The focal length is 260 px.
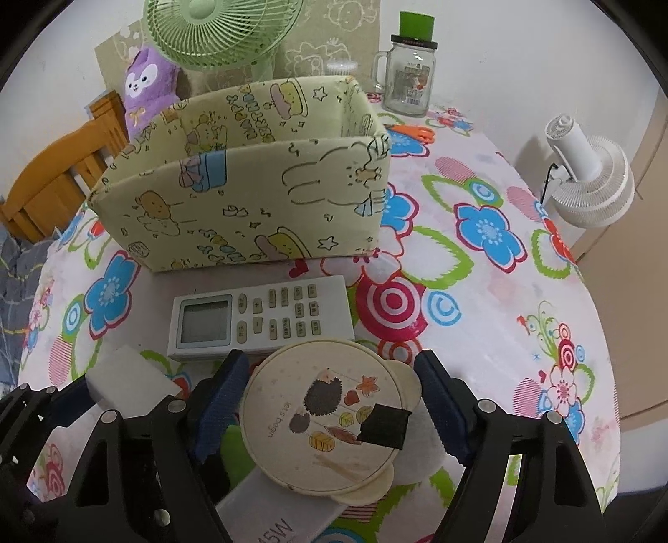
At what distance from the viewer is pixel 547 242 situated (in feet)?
0.676

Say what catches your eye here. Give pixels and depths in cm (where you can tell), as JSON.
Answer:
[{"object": "glass jar", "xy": [411, 75]}, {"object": "flowered cloth", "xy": [479, 292], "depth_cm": 17.7}, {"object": "white fan", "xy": [592, 183]}, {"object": "white remote", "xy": [259, 317], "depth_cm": 15.0}, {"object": "green fan", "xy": [217, 29]}, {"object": "yellow fabric bin", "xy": [250, 208], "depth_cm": 13.7}]

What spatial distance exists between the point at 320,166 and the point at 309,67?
0.446 metres

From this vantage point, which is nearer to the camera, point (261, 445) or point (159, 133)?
point (261, 445)

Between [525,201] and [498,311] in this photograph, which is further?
[525,201]

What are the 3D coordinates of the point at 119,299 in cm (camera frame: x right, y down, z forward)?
(-20.0, 1.2, 18.0)

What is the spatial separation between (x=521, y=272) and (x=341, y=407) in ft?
0.654

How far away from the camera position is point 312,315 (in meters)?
0.150

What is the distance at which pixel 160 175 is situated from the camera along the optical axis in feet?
0.348

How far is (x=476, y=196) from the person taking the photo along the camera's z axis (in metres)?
0.237

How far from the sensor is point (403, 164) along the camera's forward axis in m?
0.260

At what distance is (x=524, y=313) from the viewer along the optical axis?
0.166 meters

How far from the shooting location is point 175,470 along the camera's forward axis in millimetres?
43

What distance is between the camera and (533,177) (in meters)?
0.587

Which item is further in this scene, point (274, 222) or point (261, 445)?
point (274, 222)

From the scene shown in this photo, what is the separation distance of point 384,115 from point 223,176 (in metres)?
0.345

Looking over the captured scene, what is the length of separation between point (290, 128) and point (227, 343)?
0.702 ft

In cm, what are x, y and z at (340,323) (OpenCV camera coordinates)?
(0.5, 2.2, 14.8)
